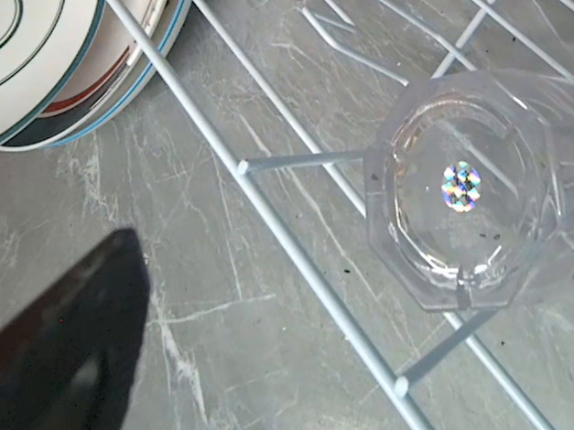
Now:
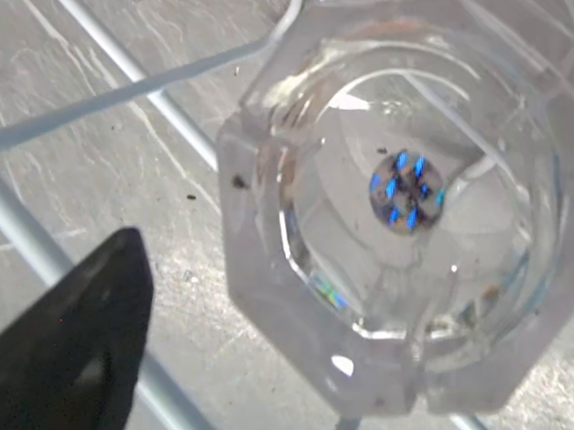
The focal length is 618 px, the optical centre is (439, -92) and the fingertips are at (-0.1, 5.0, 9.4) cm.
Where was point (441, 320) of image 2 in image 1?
[480, 261]
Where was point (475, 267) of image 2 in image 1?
[500, 229]
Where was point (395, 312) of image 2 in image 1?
[456, 253]
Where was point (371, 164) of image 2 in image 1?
[442, 166]
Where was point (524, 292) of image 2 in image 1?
[524, 240]
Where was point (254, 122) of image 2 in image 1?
[383, 141]
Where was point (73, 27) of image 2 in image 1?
[279, 135]
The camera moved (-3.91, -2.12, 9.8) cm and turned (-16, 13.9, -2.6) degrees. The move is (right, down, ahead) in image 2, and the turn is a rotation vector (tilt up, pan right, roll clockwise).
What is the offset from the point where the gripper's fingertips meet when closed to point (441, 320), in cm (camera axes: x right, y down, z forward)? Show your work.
Same point in image 1: (480, 261)
Lens distortion: small
Corrected for the turn = (480, 261) rotated by (16, -13.9, 2.6) degrees = (321, 60)
Disparity in y = 60 - 320 = -260 px
Pixels from centre = 60 - (-92) = 152 px
Depth = (focal length * move down - pixels from centre * move ahead) / disparity = (618 * (-2.12) - 152 * 9.8) / (-260) = (-1310.16 - 1489.6) / (-260) = -2799.76 / (-260) = 10.8 cm
Right of the camera ~ 0.0 cm
Down from the camera ~ 6.8 cm
Offset = (right, down, depth) - fingertips = (0.0, 6.8, 10.8) - (-0.1, 5.0, 9.4) = (0.1, 1.8, 1.4) cm
If I closed now, would that point be between the fingertips? no
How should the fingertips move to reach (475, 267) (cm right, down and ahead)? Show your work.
Same point in image 1: (500, 229)
Lens distortion: small
Corrected for the turn = (500, 229) rotated by (16, -13.9, 2.6) degrees = (340, 33)
Disparity in y = 33 - 267 = -234 px
Pixels from centre = 33 - (-92) = 125 px
Depth = (focal length * move down - pixels from centre * move ahead) / disparity = (618 * (-2.12) - 125 * 9.8) / (-234) = (-1310.16 - 1225) / (-234) = -2535.16 / (-234) = 10.8 cm
Right of the camera ~ 0.6 cm
Down from the camera ~ 5.9 cm
Offset = (right, down, depth) - fingertips = (0.6, 5.9, 10.8) - (-0.1, 5.0, 9.4) = (0.7, 0.9, 1.4) cm
If I closed now, would that point be between the fingertips? maybe
